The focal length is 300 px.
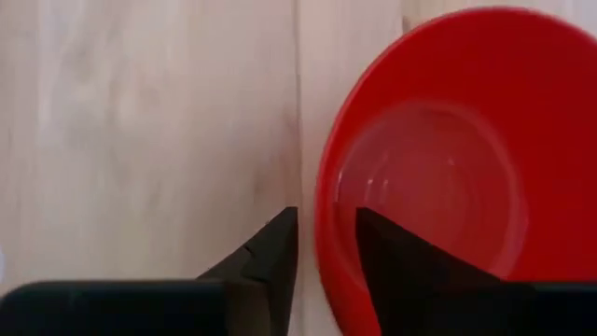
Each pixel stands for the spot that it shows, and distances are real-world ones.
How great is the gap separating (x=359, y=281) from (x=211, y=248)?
0.058 metres

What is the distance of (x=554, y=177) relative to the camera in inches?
4.62

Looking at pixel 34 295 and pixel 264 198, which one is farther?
pixel 264 198

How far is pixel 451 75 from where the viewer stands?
11.1cm

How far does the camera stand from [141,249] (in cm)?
10.8

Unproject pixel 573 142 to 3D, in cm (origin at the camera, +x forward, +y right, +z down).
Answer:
(11.1, 10.1, -1.1)

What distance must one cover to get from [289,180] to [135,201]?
0.058 metres

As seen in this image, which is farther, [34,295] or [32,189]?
[32,189]

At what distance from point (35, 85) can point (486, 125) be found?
0.565ft

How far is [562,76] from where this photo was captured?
0.104 m

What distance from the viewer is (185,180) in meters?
0.114

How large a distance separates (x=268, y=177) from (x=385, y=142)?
50mm

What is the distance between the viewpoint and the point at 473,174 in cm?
12.7

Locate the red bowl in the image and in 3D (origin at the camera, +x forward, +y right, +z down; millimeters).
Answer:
(438, 177), at (126, 58, 3)

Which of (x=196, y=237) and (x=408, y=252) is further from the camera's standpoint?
(x=196, y=237)

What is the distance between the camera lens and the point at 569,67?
0.101m

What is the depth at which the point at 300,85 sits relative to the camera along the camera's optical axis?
0.130 meters

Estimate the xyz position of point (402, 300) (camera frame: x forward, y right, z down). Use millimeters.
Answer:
(68, 23, 29)
